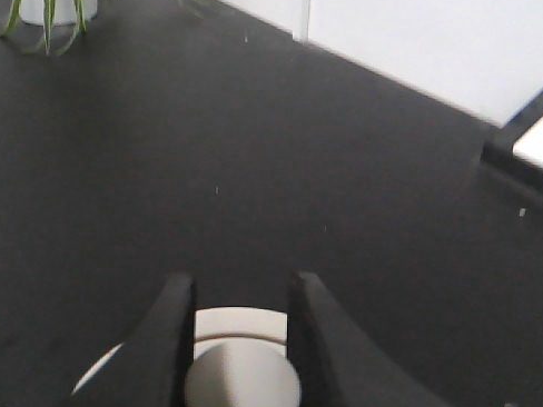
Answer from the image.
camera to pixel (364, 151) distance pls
The camera is 585mm from pixel (364, 151).

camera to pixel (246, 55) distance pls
The camera is 804mm from pixel (246, 55).

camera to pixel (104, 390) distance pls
The camera is 77mm from pixel (104, 390).

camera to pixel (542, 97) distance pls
The camera is 581mm from pixel (542, 97).

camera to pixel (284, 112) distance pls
The camera is 648mm from pixel (284, 112).

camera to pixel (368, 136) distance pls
The camera is 609mm from pixel (368, 136).

